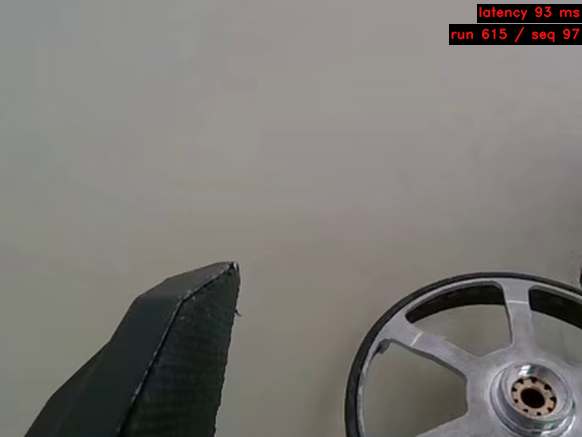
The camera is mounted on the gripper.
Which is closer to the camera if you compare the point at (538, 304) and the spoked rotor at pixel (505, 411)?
The spoked rotor at pixel (505, 411)
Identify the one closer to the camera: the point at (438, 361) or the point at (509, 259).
The point at (438, 361)
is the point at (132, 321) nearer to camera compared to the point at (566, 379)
Yes
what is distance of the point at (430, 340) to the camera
12.6 cm
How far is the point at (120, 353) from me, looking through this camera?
6.7 cm
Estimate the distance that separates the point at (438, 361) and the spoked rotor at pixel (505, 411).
1.8 cm
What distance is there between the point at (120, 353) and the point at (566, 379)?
9.5 cm
